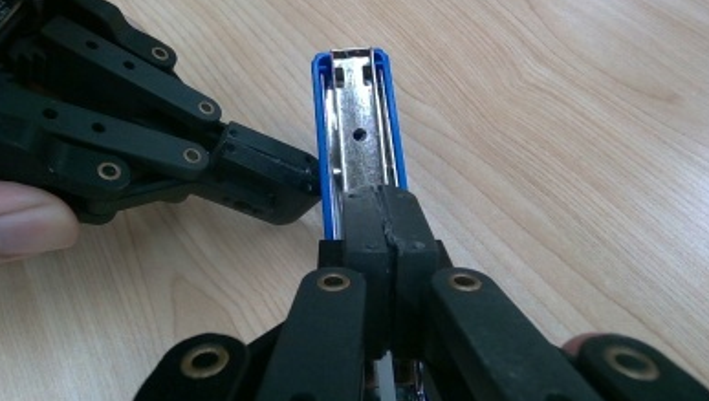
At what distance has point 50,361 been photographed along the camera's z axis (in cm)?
13.4

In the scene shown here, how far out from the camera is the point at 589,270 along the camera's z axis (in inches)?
5.85

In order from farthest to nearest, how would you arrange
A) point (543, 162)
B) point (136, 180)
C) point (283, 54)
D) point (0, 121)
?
1. point (283, 54)
2. point (543, 162)
3. point (136, 180)
4. point (0, 121)

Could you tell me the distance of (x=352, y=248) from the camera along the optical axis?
7.9 cm

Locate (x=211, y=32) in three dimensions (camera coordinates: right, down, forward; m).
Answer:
(-0.077, -0.091, 0.211)

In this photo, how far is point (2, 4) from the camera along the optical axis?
0.09 m

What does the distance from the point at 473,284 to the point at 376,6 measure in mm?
191

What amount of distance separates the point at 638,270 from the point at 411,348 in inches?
4.52

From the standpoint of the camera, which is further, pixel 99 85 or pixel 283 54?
pixel 283 54

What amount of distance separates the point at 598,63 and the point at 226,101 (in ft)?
0.60

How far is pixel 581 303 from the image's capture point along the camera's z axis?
0.470ft

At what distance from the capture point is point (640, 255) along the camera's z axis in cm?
15.1

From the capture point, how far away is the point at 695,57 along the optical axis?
0.20 m

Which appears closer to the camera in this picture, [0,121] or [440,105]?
[0,121]

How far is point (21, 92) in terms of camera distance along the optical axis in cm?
9.0

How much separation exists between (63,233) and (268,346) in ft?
0.22

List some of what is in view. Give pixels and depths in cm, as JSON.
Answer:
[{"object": "metal staple channel", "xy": [359, 118], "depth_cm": 10.6}]

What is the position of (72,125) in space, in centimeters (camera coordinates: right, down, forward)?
(-6.8, -1.8, 9.3)
